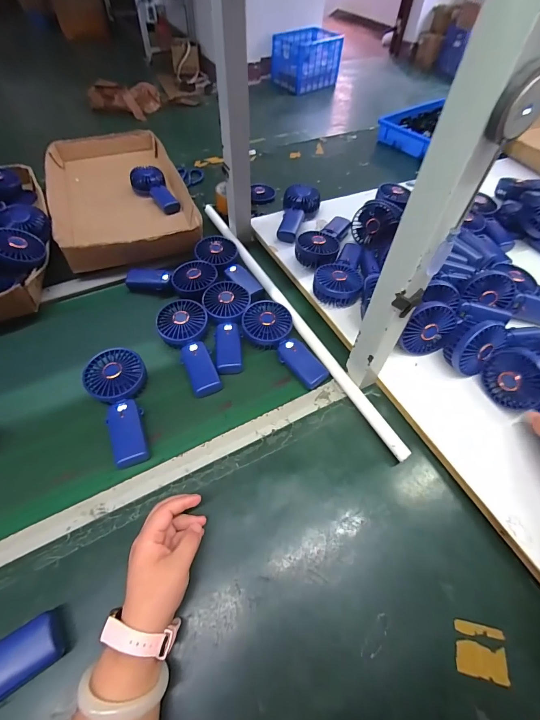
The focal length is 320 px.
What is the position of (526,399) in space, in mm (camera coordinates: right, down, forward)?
(350, 53, 443)

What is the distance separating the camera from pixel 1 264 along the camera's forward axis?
0.561 meters

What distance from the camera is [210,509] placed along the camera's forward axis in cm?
40.3

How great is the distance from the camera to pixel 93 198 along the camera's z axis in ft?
2.634

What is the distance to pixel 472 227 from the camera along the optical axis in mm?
683

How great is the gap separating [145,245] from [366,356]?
50.1cm

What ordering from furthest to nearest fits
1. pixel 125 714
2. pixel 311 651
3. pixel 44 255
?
1. pixel 44 255
2. pixel 311 651
3. pixel 125 714

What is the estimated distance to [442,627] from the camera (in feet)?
1.158

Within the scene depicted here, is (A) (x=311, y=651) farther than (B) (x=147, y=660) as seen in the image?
Yes

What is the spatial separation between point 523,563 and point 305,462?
0.275m

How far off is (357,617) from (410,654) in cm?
5.8

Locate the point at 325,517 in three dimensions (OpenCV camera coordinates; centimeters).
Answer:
(7.1, 19.9, 41.1)

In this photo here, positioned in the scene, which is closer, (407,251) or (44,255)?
(407,251)

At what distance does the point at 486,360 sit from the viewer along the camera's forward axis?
47.8 cm

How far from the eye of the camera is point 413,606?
14.22 inches

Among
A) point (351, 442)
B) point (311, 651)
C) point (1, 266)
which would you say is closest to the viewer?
point (311, 651)

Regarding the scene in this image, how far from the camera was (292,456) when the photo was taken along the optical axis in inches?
17.94

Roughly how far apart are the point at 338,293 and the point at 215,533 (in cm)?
41.0

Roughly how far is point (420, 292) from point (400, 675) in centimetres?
39.5

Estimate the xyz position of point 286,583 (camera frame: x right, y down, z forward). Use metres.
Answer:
(0.018, 0.255, 0.370)

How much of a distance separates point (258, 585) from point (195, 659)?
8.8 cm

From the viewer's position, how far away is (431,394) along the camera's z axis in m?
0.513
